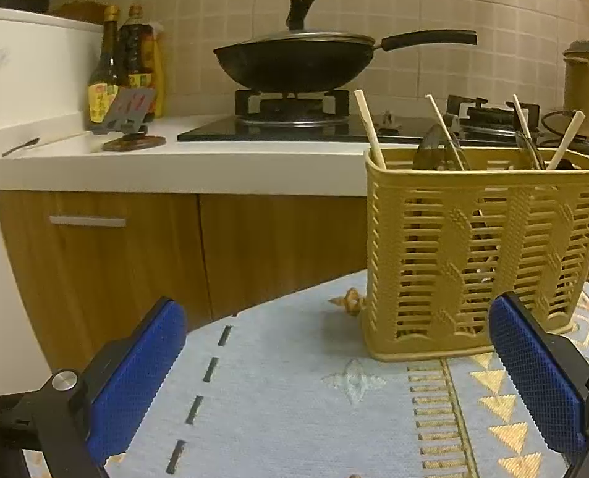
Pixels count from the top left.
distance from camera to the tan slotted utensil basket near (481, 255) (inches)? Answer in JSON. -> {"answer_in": 8.9}
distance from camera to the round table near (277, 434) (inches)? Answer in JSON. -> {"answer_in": 8.5}
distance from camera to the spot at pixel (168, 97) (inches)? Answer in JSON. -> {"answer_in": 38.6}
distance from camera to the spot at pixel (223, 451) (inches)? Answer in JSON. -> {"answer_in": 8.0}
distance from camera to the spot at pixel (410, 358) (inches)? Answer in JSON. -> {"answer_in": 10.4}
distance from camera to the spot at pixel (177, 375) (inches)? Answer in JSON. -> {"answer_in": 10.4}
